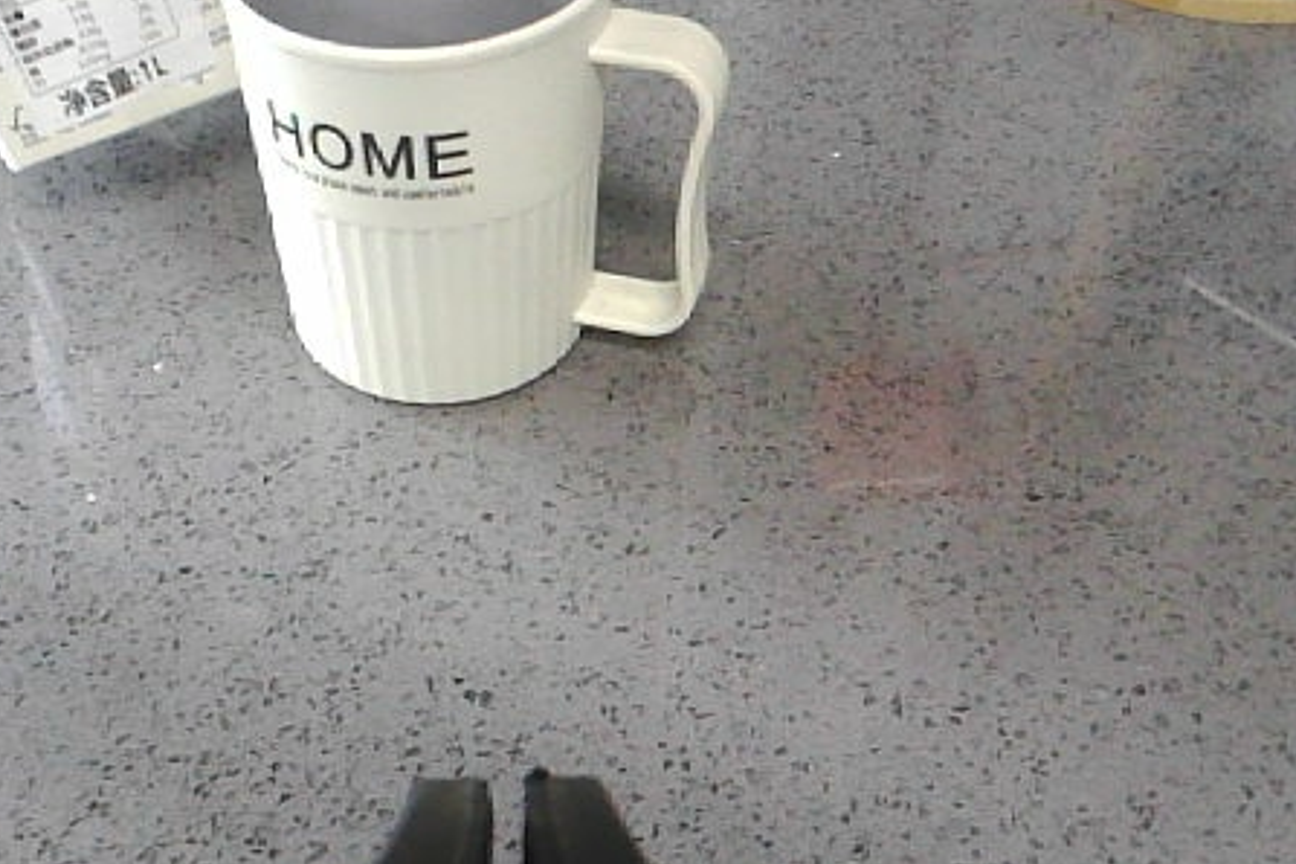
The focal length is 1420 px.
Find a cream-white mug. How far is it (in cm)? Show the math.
Location: (439, 123)
Endpoints: (258, 169), (728, 66)
Size in the image = √((728 - 258)² + (169 - 66)²) = 481 px
True size ≈ 10.3 cm
Depth = focal length × true size / size in the image = 1420 × 10.3 / 481 = 30.4 cm
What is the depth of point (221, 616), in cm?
30.6
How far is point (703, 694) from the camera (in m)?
0.29
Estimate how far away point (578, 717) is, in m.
0.29
